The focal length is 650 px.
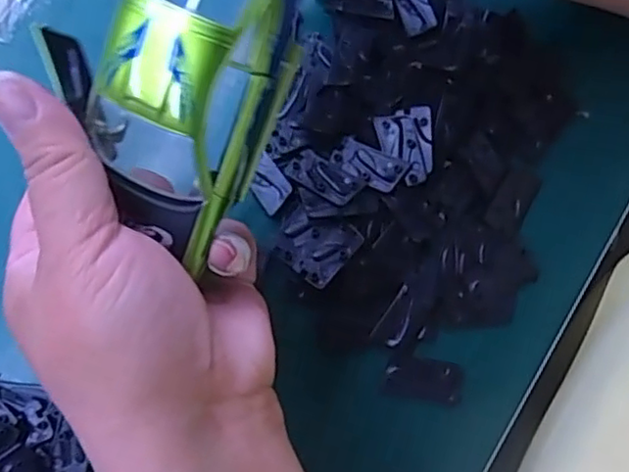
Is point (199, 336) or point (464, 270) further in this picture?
point (464, 270)

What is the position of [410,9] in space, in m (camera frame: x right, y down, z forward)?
(0.046, -0.109, 0.311)

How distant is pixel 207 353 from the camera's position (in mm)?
194

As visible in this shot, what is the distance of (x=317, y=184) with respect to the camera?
0.963ft

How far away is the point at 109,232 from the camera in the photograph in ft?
0.615

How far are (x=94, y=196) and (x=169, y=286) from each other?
3.4 centimetres

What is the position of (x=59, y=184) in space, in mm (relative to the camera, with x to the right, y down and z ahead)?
(-74, -15, 186)

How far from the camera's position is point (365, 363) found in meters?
0.284

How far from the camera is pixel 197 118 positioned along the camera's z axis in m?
0.183

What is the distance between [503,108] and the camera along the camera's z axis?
301 mm

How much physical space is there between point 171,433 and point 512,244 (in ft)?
0.581

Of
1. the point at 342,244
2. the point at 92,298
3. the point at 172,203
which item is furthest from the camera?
the point at 342,244

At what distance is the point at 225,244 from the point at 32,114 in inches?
2.69

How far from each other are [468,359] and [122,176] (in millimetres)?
169

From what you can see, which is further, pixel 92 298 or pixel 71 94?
pixel 71 94

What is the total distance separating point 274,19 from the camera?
0.594ft

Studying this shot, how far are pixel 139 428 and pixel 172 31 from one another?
0.109 m

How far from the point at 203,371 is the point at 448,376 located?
0.431 feet

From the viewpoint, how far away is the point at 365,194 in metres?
0.292

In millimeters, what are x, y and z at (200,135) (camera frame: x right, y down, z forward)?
(-33, -29, 186)

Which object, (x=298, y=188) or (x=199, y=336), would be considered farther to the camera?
(x=298, y=188)

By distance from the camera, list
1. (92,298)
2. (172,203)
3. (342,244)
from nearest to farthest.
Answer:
1. (92,298)
2. (172,203)
3. (342,244)

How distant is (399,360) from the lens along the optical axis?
11.19 inches
